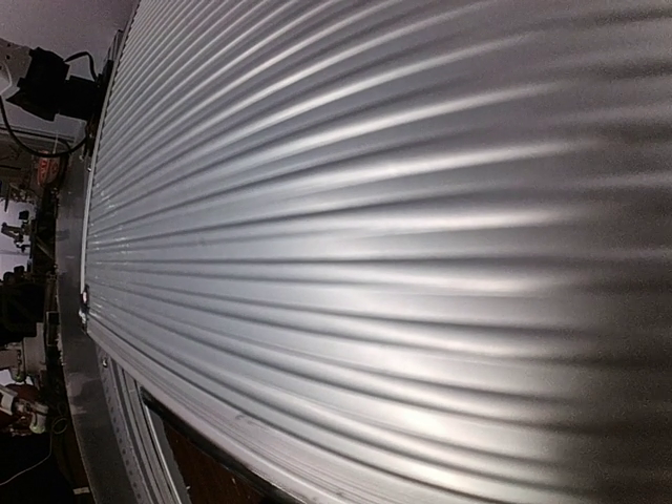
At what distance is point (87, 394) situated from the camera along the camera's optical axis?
0.379m

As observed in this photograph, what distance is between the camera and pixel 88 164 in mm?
426

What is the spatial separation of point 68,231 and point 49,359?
43.5 centimetres

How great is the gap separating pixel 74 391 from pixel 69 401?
12.0 cm

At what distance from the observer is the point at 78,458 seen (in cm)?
61.6

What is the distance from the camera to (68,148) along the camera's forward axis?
2.099 feet

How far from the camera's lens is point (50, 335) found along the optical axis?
0.644 metres

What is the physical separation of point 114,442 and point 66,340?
1.159 ft

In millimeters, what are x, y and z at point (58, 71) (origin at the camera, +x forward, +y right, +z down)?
(349, -401, -252)

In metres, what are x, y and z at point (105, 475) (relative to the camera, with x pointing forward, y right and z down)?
(0.348, -0.326, 0.311)

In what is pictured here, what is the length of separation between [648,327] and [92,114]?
600 mm

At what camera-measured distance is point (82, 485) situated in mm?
570

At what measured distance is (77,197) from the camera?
0.481 metres

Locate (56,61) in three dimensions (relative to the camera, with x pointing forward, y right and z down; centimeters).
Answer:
(33.9, -40.0, -26.5)

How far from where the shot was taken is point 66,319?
0.507 m

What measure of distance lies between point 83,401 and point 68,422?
484mm

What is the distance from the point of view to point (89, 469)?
44.7cm
